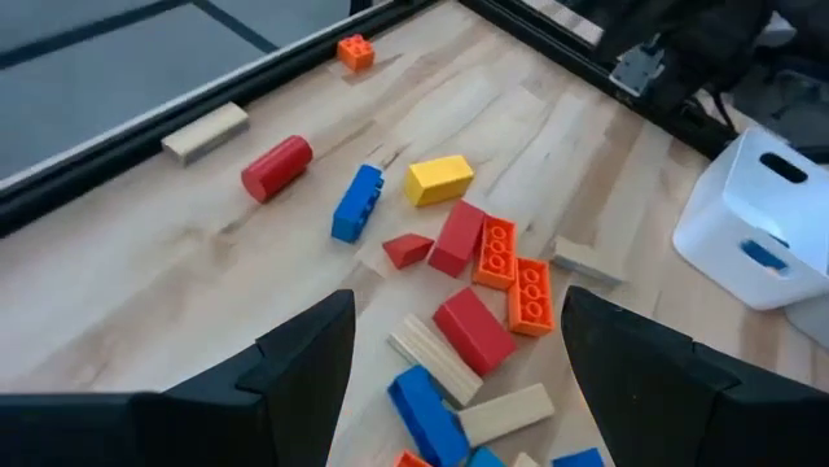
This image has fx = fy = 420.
Operator: How far is the wooden block at [494, 419] from the end effector fingertips? Round it. Tell me briefly.
Robot: Roughly 22 cm.
Operator: How far is the blue brick at [442, 441] from the end effector fingertips? Round it. Tell me briefly.
Robot: Roughly 19 cm.
Operator: How far is the red block at [479, 337] from the end effector fingertips? Round it. Tell me briefly.
Robot: Roughly 22 cm.
